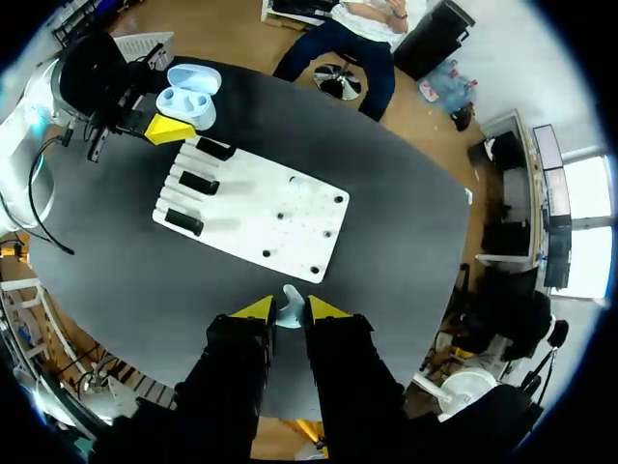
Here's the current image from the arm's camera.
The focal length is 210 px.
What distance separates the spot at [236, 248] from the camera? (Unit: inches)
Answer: 11.8 in
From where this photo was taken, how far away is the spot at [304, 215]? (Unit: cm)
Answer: 32.2 cm
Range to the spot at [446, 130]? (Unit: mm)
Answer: 1411 mm
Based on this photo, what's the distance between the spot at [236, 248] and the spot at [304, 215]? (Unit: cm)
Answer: 11.8 cm
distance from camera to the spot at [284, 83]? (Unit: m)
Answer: 0.337 m
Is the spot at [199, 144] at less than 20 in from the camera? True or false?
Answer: true
